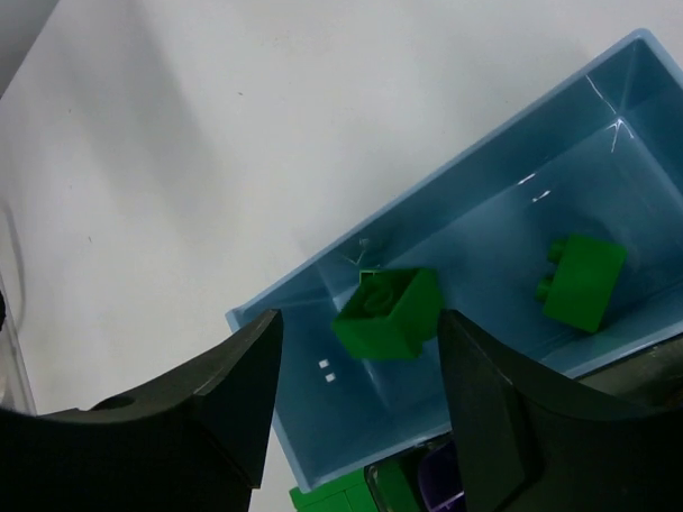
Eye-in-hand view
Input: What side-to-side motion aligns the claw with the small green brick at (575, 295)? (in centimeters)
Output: 7.6 centimeters right
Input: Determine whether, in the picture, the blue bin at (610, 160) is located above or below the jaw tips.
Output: above
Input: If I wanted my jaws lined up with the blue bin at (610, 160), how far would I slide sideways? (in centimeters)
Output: 10.2 centimeters right
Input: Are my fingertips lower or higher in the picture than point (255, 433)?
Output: higher
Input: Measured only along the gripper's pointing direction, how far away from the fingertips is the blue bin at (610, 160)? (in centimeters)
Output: 6.3 centimeters
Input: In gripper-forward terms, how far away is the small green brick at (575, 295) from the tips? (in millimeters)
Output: 9 millimeters
